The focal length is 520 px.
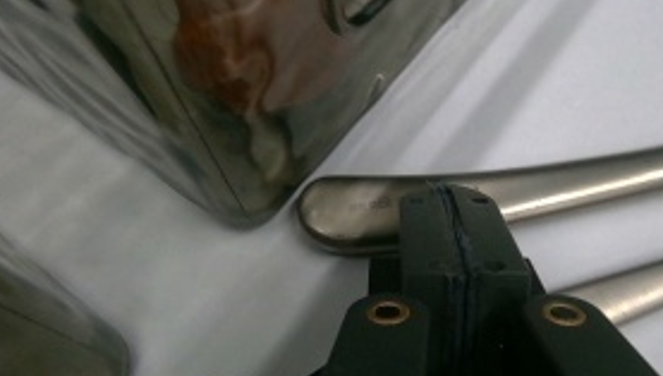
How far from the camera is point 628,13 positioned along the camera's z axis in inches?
5.53

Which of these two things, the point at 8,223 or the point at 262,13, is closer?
the point at 262,13

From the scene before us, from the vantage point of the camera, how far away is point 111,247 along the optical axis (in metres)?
0.12

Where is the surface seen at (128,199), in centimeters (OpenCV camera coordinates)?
(-4.6, 0.3, 12.6)

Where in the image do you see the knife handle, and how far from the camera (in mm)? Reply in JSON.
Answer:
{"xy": [609, 180], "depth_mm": 115}

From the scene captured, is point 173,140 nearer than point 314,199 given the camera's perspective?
Yes

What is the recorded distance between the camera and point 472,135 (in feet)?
0.41

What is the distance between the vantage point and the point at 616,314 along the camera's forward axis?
3.95 inches

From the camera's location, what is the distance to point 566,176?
0.384ft

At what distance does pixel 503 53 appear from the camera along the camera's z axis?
137 millimetres

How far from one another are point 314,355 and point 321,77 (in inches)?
2.17

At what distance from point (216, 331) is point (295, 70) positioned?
0.06 meters

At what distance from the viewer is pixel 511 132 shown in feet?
0.41

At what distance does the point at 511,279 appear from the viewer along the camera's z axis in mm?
72

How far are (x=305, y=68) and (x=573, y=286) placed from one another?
71 millimetres

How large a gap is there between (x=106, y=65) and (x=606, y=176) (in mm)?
105

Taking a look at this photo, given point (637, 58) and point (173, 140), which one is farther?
point (637, 58)

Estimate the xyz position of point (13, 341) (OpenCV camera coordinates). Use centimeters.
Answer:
(-4.2, 2.0, 7.4)
